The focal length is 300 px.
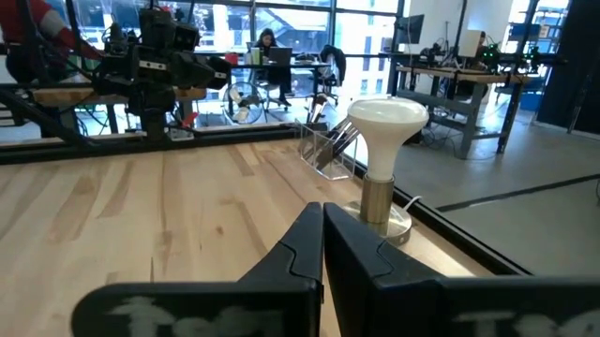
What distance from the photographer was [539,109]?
13.440 ft

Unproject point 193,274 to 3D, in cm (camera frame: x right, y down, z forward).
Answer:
(-11.4, 11.9, 33.2)

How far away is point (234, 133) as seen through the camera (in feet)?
2.639

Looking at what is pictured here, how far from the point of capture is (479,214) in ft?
6.761

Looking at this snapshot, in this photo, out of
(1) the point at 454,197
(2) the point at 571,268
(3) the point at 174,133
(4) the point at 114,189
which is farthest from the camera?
(1) the point at 454,197

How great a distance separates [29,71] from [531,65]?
4203 millimetres

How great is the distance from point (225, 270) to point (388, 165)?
229 millimetres

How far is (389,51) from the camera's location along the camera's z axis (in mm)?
4197

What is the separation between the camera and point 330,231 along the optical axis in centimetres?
8.8

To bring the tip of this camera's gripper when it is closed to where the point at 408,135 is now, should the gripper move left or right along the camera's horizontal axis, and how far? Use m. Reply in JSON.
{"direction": "right", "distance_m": 0.115}

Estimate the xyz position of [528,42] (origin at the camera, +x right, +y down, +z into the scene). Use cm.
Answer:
(281.2, -151.2, 369.3)

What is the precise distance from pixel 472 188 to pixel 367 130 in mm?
2493

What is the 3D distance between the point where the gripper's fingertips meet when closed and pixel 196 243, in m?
0.318

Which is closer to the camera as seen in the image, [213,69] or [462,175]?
[213,69]

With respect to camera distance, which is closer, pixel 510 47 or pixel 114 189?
pixel 114 189

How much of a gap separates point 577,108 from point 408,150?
7.898 feet

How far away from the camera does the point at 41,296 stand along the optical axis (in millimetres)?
298

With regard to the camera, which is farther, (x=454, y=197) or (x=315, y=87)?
(x=315, y=87)

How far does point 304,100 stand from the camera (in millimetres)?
4810

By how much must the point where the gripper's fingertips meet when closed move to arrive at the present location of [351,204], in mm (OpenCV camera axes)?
(67, 38, 342)

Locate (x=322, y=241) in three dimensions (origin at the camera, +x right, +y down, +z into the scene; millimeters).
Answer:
(6, 19, 78)

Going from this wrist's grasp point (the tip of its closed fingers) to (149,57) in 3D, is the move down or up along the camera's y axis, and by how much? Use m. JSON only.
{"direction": "up", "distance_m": 0.215}

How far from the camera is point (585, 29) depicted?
3.600 meters

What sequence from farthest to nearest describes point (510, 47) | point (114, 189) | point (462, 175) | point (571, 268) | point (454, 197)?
point (510, 47) > point (462, 175) > point (454, 197) > point (571, 268) > point (114, 189)

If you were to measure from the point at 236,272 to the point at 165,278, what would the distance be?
0.075m

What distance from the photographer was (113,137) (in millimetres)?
730

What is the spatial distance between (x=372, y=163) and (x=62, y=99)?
1.646 m
